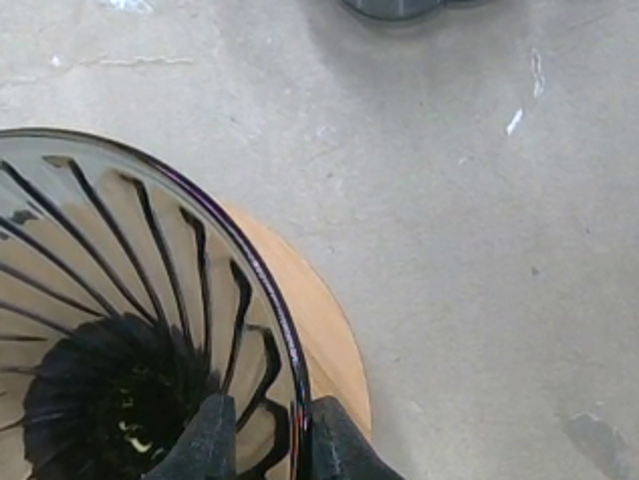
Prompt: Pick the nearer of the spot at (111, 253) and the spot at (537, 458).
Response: spot at (111, 253)

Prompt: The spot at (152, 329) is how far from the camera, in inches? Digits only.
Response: 7.9

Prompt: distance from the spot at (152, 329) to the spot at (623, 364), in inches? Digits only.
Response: 6.6

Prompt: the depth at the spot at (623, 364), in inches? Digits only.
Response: 10.9

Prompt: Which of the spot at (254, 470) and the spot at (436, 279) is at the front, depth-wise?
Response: spot at (254, 470)

